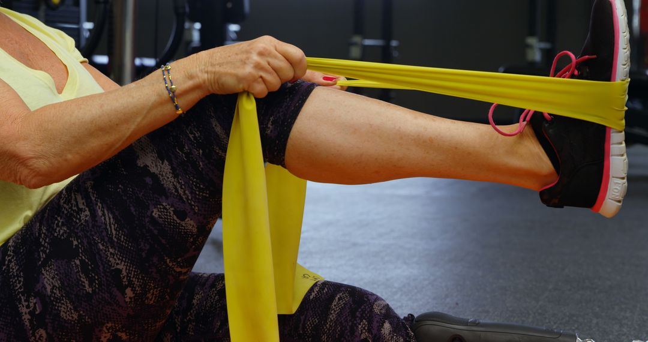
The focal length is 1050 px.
How far into the scene is the beaded bracelet at <170, 87>, counting from the camera? 1.22 m, roughly.
Give me the longest visible dimension of the beaded bracelet at <170, 87>. I'd say 0.06 m.
